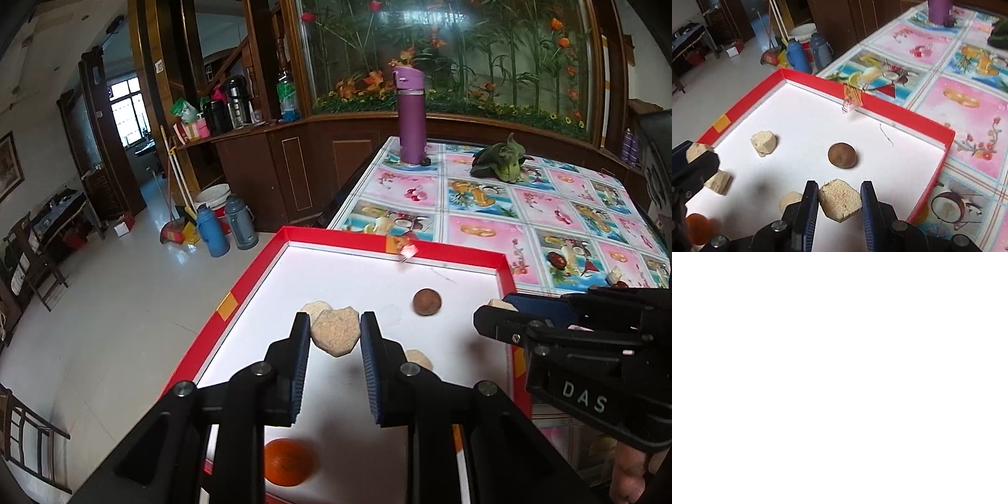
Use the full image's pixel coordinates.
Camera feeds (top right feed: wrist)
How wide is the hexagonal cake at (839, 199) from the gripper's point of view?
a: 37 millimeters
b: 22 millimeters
b
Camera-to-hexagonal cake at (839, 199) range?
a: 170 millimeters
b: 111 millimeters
b
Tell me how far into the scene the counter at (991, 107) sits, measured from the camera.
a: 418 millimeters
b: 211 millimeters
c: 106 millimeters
b
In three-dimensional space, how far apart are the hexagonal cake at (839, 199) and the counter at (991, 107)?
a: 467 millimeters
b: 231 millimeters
b
